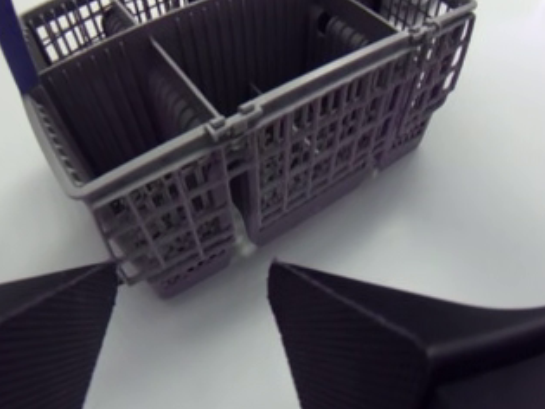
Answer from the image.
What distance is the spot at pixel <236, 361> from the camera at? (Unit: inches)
Its depth is about 7.7 inches.

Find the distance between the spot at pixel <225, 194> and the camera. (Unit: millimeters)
154 millimeters from the camera.

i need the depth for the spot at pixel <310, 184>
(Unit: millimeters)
The camera is 198 millimeters from the spot at pixel <310, 184>.

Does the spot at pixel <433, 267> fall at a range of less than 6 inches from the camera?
no

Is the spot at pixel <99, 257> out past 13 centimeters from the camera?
yes

